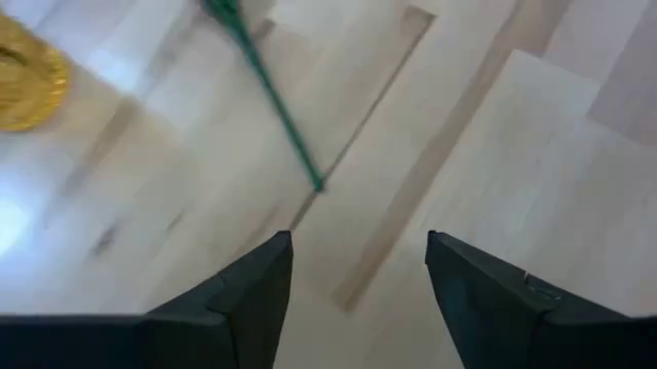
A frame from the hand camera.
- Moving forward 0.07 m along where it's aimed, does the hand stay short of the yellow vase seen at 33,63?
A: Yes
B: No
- A
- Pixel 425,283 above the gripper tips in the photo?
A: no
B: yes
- A
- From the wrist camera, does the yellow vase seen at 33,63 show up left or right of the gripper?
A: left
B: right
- A
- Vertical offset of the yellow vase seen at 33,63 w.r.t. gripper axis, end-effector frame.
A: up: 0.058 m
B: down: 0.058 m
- A
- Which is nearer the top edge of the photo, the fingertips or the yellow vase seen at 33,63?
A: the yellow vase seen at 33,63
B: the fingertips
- A
